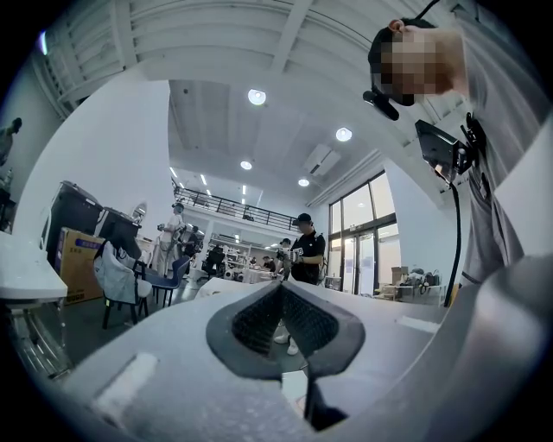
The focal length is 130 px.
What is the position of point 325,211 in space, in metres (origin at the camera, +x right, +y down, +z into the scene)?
(2.446, -0.329, 6.644)

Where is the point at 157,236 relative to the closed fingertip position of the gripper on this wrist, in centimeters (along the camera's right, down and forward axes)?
(-339.6, 45.1, 276.6)

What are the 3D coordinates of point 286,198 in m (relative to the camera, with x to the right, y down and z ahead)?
(0.454, -1.185, 7.616)

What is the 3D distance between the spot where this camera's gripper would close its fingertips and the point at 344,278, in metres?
5.587

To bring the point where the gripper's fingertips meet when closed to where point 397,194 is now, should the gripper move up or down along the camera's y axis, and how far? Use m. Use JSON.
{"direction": "up", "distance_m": 0.724}

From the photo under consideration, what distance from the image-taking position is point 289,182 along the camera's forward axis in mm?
7112

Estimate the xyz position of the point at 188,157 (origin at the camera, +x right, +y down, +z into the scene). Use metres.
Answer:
(-4.831, -3.269, 5.854)

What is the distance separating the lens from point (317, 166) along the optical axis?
4548mm

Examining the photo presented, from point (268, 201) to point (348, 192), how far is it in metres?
4.162

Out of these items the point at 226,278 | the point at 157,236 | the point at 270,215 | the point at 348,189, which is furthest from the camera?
the point at 270,215

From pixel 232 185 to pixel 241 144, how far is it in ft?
8.149

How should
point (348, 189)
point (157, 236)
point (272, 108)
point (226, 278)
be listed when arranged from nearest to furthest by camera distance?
point (157, 236) < point (272, 108) < point (226, 278) < point (348, 189)

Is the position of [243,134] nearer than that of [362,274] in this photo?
No

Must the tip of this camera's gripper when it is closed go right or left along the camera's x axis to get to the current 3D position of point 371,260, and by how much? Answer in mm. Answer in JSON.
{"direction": "right", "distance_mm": 3037}

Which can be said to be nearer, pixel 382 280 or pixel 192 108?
pixel 382 280

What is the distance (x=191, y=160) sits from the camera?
5.903 meters

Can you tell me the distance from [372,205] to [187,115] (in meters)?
8.258

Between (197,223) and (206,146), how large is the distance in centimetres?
389.3

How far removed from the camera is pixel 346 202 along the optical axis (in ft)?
18.379

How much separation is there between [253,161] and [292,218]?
361.2 cm

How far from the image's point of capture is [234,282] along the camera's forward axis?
139.9 centimetres

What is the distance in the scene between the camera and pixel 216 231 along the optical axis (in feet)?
20.678

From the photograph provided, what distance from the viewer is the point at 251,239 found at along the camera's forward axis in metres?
6.814

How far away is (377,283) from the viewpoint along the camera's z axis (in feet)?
10.456

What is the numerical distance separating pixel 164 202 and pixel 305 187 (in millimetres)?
6419

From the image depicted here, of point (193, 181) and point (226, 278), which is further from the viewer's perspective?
point (193, 181)

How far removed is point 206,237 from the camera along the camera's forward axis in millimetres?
5380
